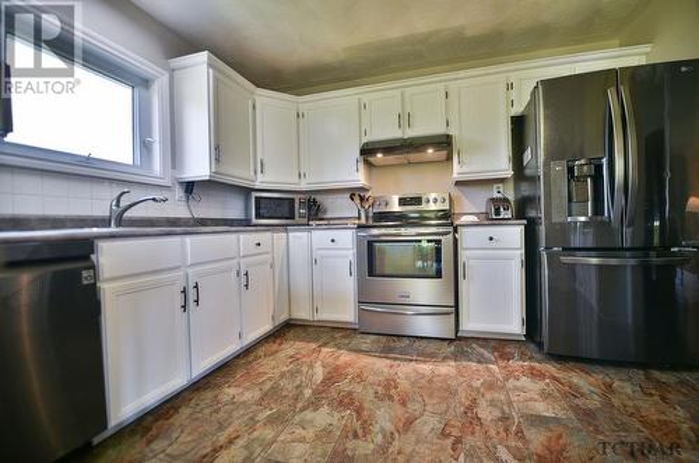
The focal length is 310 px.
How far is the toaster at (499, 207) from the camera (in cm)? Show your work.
Edge pixels: (486, 207), (512, 207)
Real size ≈ 22.1 cm
Size in pixels = 512 - 486 = 26 px
Depth = focal length · real size / size in pixels = 310 · 22.1 / 26 = 263.5 cm
